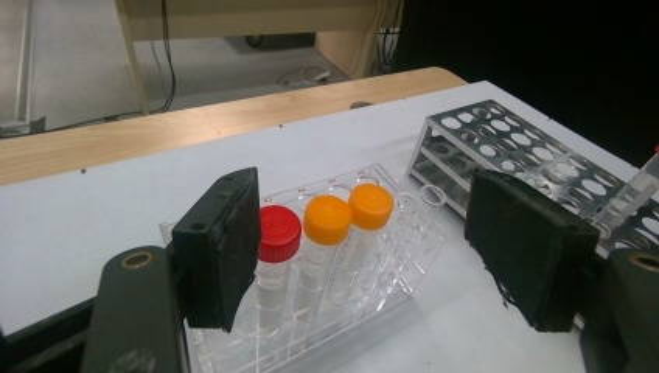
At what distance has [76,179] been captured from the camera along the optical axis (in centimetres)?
29.6

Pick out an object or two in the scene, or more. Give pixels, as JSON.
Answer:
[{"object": "clear rack", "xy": [373, 286]}]

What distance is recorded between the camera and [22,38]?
1921mm

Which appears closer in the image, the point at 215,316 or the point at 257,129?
the point at 215,316

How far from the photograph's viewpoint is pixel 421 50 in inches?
55.96

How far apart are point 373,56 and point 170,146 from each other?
1.673 metres

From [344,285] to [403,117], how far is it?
316 millimetres

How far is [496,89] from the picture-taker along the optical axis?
565 mm

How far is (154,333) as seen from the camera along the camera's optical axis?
4.8cm

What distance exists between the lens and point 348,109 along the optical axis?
0.491 m

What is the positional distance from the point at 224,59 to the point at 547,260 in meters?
2.211

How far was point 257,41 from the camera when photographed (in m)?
2.228

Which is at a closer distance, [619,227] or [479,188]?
[479,188]

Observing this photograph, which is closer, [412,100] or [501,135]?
[501,135]

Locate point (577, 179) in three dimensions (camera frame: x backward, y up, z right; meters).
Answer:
(-0.275, 0.006, 0.204)

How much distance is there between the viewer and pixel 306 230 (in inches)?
5.76

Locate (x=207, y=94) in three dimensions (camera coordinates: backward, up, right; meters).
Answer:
(-1.711, 0.471, -0.619)

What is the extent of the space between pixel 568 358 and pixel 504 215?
0.231m
